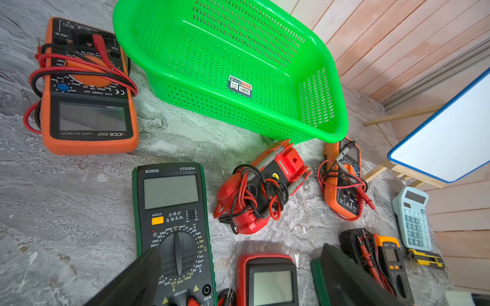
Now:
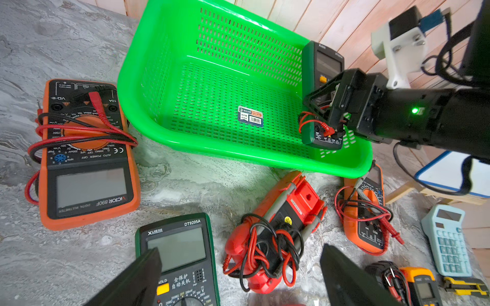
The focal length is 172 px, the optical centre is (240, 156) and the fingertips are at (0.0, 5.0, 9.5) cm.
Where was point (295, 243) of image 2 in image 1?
[281, 192]
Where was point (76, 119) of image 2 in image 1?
[79, 55]
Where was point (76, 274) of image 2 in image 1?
[71, 203]
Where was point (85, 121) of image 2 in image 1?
[88, 58]
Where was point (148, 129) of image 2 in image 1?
[143, 60]
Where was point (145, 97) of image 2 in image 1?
[140, 39]
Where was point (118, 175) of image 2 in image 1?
[119, 113]
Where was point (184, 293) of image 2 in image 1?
[178, 227]
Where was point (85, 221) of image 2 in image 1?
[87, 148]
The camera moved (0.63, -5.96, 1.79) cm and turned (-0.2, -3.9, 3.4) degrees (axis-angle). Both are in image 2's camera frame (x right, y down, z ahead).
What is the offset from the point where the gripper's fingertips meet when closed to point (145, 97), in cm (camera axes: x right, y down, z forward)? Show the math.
Same point in image 1: (140, 39)
Lens distortion: small, but non-square pixels can throw off triangulation
Depth by eye ≈ 21.1 cm
Right of the camera ≈ -11.7 cm
Down from the camera ≈ -6.8 cm
Offset = (right, down, depth) - fingertips = (-11.7, -6.8, 21.1) - (0.0, 5.0, 9.5) = (-11.7, -11.8, 11.6) cm
Would closing now pinch that exact spot? no
